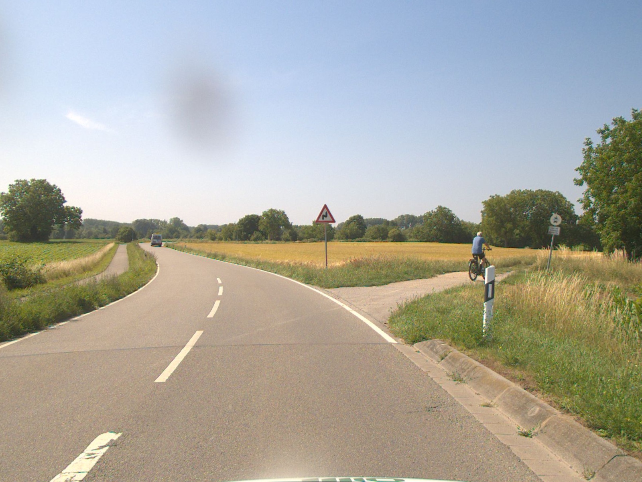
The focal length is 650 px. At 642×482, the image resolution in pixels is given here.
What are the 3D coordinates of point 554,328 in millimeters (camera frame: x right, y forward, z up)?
(3583, 9973, -1281)

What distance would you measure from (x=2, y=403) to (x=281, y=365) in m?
3.16

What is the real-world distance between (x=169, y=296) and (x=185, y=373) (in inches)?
497

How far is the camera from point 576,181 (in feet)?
165

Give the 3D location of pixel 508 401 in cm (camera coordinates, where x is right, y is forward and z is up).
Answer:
(175, 607, -142)

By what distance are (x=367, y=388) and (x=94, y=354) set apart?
4.40 meters

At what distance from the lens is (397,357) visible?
27.9 ft

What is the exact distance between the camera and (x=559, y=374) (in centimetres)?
654

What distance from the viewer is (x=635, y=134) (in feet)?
146

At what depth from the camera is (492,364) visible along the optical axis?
7356 mm

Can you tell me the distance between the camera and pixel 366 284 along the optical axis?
67.4ft

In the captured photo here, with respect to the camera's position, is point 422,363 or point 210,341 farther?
point 210,341

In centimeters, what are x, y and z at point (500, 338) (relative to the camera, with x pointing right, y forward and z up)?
(242, 872, -125)

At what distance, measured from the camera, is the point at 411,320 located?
1098 cm

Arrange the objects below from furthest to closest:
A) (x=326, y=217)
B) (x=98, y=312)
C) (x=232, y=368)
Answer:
(x=326, y=217) → (x=98, y=312) → (x=232, y=368)

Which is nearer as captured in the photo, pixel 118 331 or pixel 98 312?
pixel 118 331

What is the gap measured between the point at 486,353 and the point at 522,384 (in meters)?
1.71

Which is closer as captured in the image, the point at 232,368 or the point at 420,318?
the point at 232,368

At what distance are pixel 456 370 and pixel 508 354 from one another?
0.64 m

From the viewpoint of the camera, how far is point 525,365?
708 cm

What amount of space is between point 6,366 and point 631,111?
147 feet

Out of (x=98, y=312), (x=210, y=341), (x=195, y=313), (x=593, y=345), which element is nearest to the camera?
(x=593, y=345)

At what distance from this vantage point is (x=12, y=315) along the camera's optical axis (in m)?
11.6
